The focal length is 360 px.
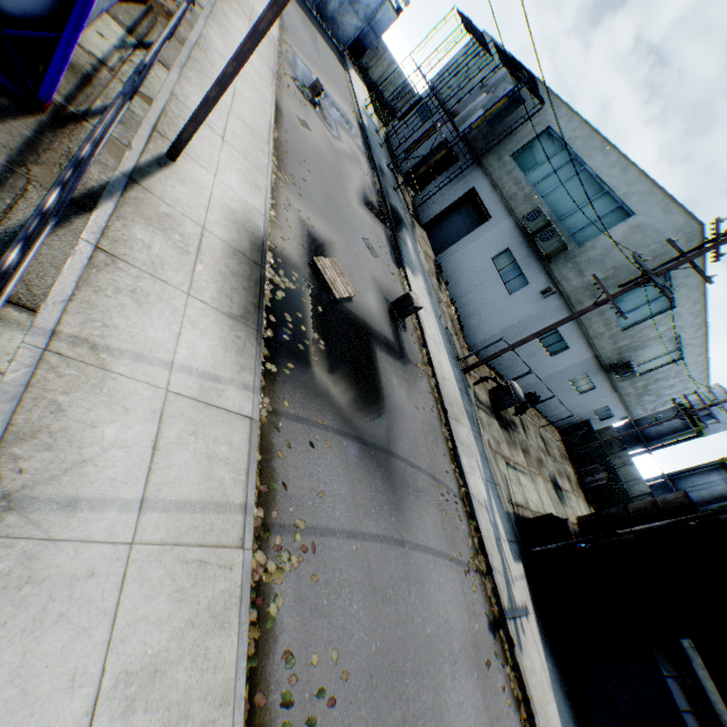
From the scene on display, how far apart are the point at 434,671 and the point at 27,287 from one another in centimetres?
855

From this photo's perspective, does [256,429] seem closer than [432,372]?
Yes

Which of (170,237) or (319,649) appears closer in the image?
(319,649)

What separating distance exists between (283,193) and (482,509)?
11192 millimetres

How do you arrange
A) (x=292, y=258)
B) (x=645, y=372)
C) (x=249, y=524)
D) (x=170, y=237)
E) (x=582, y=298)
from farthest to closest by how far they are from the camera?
(x=645, y=372) → (x=582, y=298) → (x=292, y=258) → (x=170, y=237) → (x=249, y=524)

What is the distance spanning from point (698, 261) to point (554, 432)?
1583 centimetres

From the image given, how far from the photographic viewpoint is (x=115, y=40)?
759cm

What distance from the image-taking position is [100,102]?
6.40 metres

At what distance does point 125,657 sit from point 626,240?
19513mm

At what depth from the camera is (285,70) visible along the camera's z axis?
17250 millimetres

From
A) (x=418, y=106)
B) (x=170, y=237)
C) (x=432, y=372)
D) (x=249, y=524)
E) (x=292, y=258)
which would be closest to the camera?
(x=249, y=524)

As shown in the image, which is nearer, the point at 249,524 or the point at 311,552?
the point at 249,524

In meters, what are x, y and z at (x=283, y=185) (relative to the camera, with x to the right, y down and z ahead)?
(-2.44, -5.43, 11.09)

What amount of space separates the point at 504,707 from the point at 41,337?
1062cm

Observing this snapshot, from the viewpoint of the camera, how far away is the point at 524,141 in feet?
70.1

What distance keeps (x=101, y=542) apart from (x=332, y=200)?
43.1ft

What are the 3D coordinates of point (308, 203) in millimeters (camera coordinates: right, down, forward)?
(-1816, -5262, 11984)

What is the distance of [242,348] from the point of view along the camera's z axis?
6.31 meters

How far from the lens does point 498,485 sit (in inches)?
509

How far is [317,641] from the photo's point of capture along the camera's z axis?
5082 mm

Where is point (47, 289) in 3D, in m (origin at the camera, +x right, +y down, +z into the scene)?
(-3.73, -0.88, 4.29)

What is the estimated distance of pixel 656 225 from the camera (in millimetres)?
14758

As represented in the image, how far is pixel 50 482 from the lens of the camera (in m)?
3.50
